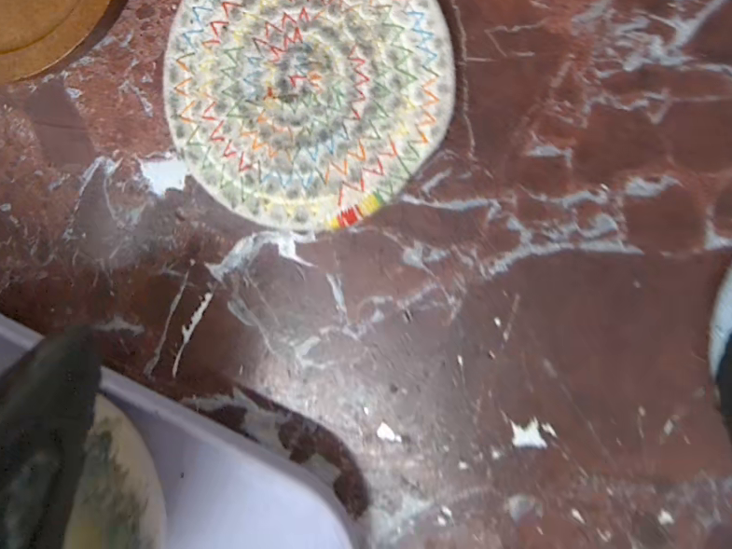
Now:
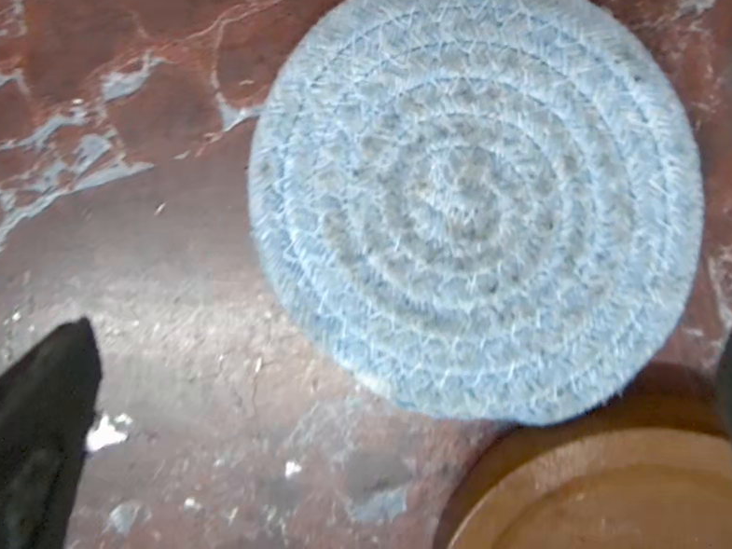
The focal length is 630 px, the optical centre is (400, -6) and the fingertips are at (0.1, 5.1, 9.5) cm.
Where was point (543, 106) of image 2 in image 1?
out of view
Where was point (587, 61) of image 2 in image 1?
out of view
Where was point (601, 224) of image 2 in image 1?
out of view
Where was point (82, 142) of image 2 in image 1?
[597, 216]
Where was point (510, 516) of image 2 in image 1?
out of view
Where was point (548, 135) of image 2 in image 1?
out of view
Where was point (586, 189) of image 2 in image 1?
out of view
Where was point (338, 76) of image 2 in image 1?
out of view
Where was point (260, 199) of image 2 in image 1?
[731, 308]
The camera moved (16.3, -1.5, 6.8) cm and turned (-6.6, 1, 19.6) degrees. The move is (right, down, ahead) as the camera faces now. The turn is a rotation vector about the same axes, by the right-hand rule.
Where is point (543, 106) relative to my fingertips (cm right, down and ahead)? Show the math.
Same point in image 1: out of view, so can't triangulate
Depth by eye ≈ 14.7 cm
Right of the camera ≈ 3.3 cm
Down from the camera ≈ 2.4 cm
From the fingertips = (right, down, depth) − fingertips = (3.3, 2.4, 14.7) − (0.1, 5.1, 9.5) = (3.2, -2.7, 5.2) cm
Between the fingers? no
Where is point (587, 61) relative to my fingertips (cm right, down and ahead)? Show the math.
Same point in image 1: out of view, so can't triangulate
Depth by eye ≈ 14.4 cm
Right of the camera = (x − centre x) × depth / focal length = (587 − 400) × 14.4 / 630 = 4.3 cm
Down from the camera = (y − centre y) × depth / focal length = (61 − (-6)) × 14.4 / 630 = 1.5 cm
From the fingertips = (right, down, depth) − fingertips = (4.3, 1.5, 14.4) − (0.1, 5.1, 9.5) = (4.2, -3.6, 4.9) cm
Between the fingers? no
